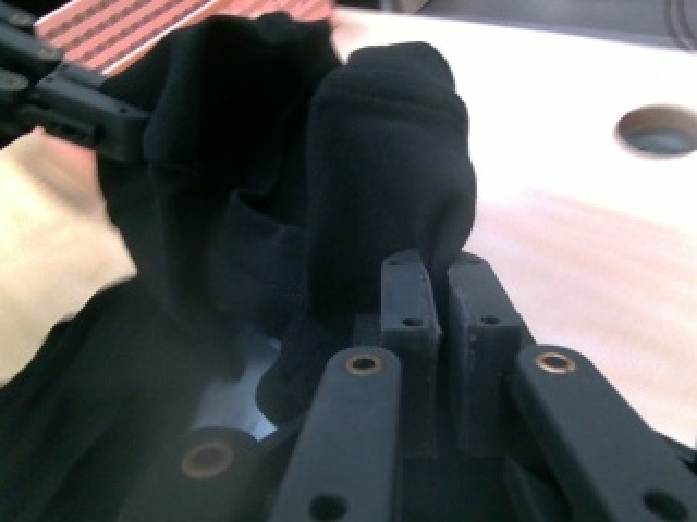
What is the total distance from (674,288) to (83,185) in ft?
1.428

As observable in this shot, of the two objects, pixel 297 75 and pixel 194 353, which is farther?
pixel 194 353

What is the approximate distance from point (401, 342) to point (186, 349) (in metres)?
0.218

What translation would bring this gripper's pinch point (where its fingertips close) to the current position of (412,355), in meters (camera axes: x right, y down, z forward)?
(-0.008, 0.009, -0.034)

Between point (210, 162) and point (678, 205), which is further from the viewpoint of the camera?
point (678, 205)

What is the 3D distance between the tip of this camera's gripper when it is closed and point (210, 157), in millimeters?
111

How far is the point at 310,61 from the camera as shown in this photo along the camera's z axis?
0.184 m

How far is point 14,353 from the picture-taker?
1.023 feet

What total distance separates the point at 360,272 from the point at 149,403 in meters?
0.184

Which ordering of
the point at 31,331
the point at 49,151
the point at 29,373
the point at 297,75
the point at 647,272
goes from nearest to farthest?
the point at 297,75 < the point at 647,272 < the point at 29,373 < the point at 31,331 < the point at 49,151

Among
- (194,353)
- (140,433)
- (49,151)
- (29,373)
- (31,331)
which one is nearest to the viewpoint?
(140,433)

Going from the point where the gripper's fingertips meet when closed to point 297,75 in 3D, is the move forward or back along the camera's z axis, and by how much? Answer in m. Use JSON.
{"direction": "forward", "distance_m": 0.072}

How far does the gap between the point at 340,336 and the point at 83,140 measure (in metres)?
0.140

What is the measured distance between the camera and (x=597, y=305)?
21.1 cm

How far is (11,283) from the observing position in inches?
14.14

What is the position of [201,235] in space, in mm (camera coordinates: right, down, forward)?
(-54, -9, 181)

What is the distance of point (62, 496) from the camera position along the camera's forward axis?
0.238m

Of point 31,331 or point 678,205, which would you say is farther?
point 31,331

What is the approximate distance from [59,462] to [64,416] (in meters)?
0.025

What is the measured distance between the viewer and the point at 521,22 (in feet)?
5.015

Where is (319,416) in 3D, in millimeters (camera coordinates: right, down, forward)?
(-3, 19, 57)

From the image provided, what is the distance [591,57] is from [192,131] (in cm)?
29.6

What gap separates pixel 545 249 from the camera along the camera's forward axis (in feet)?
0.782

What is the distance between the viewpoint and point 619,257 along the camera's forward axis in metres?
0.223

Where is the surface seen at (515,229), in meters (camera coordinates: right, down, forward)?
(0.091, -0.017, 0.252)

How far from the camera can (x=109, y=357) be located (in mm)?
279

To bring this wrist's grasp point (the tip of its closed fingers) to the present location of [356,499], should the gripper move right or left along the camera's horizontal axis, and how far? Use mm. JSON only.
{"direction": "left", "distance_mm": 18}
